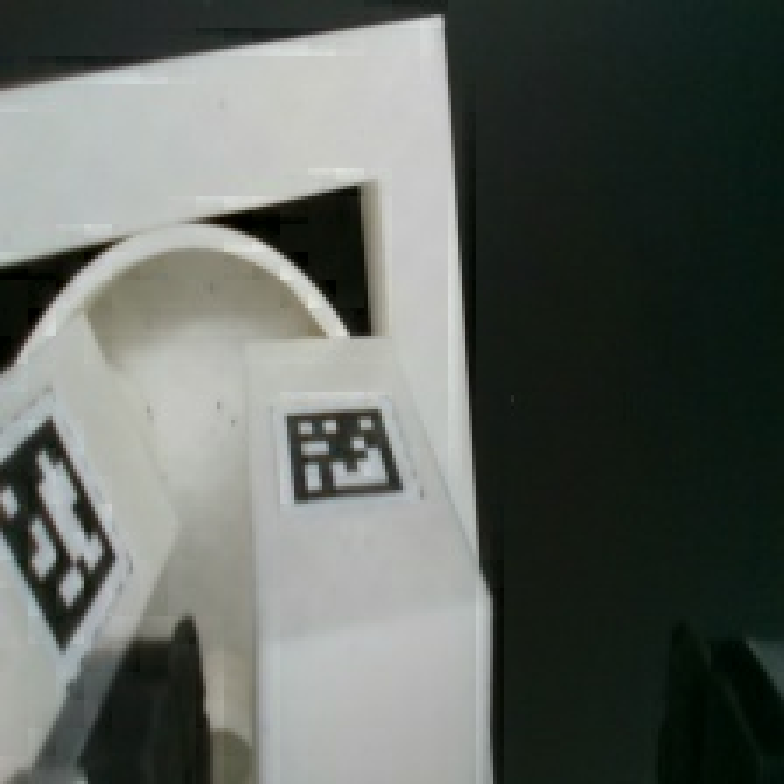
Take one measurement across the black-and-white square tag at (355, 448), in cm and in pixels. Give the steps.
Physical size: about 2.4 cm
Opposite edges: (282, 453), (400, 445)
Size in pixels = sqrt((400 - 282)^2 + (453 - 445)^2) = 118 px
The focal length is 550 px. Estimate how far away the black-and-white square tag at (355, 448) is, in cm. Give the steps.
Depth = focal length * physical size / size in pixels = 550 * 2.4 / 118 = 11.2 cm
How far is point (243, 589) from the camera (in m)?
0.16
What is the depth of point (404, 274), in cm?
14.1
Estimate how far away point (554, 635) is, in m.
0.20
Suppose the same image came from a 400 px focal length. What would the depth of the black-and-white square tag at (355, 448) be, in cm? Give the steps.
Depth = focal length * physical size / size in pixels = 400 * 2.4 / 118 = 8.1 cm
